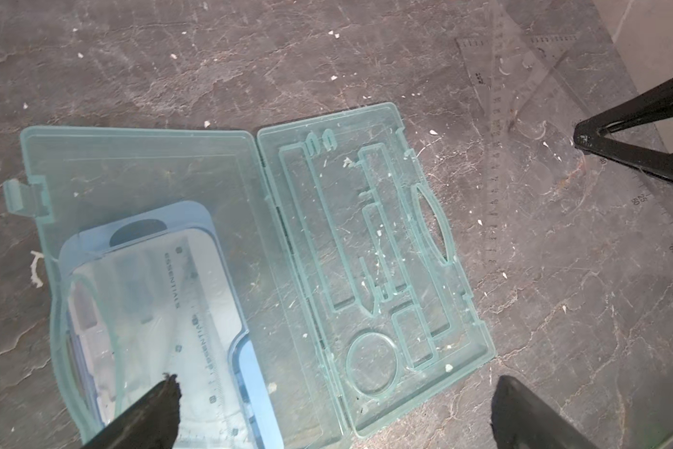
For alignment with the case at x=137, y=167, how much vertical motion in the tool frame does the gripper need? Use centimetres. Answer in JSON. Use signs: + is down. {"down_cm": -0.4}
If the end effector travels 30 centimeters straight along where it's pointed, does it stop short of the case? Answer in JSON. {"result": false}
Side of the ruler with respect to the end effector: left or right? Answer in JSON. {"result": "right"}
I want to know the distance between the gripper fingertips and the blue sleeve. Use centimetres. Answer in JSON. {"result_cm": 16.3}
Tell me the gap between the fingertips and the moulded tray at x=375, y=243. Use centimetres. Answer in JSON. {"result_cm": 21.6}
